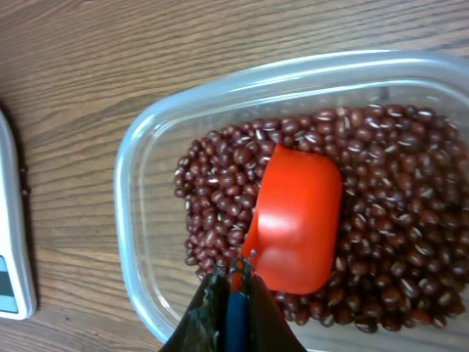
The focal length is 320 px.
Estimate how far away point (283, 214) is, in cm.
12.4
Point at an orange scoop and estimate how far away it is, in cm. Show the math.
Pixel: (291, 235)
Edge pixels: (278, 289), (312, 153)
Span in the image = sqrt((312 - 278)**2 + (289 - 153)**2) = 140 px
Actual span ~ 5.8 cm
Distance from the camera = focal length * actual span / span in the image = 320 * 5.8 / 140 = 13.3 cm
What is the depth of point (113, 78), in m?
0.24
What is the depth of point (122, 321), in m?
0.25
